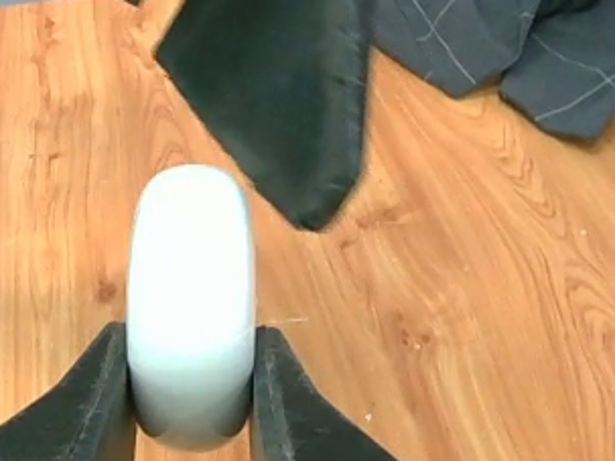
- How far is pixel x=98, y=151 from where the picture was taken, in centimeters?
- 52.7cm
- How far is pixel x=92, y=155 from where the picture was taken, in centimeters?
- 52.3cm
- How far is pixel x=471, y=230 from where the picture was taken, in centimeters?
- 48.0cm
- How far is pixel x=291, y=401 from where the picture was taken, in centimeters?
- 10.6cm
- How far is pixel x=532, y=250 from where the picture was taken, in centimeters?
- 46.9cm
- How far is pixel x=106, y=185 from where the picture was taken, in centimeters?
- 50.2cm
